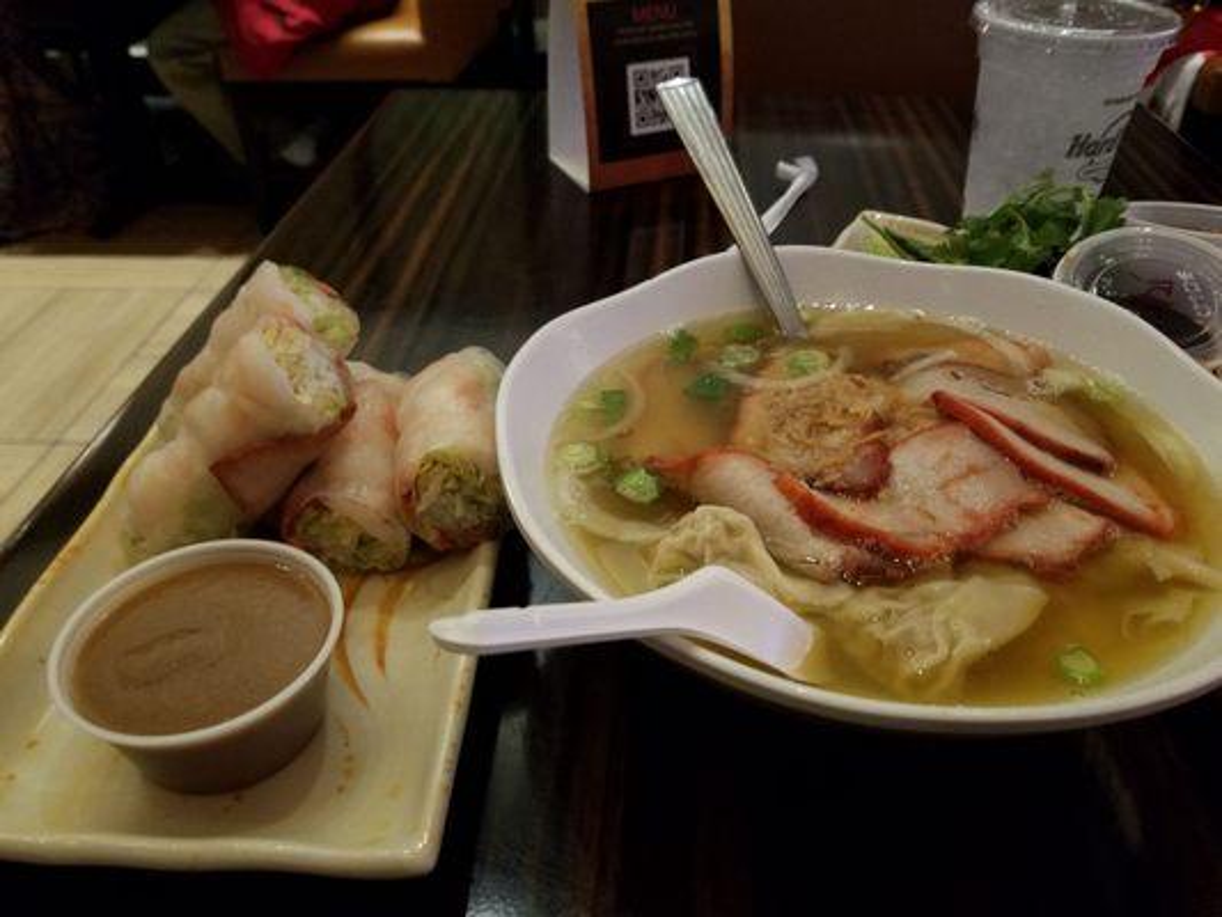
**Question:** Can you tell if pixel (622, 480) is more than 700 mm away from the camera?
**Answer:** nope

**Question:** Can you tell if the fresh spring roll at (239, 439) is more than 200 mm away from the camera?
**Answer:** yep

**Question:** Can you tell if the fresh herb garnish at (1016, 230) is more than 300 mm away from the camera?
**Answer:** yep

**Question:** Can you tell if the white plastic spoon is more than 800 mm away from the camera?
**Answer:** nope

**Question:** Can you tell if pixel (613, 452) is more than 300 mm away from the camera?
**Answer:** yep

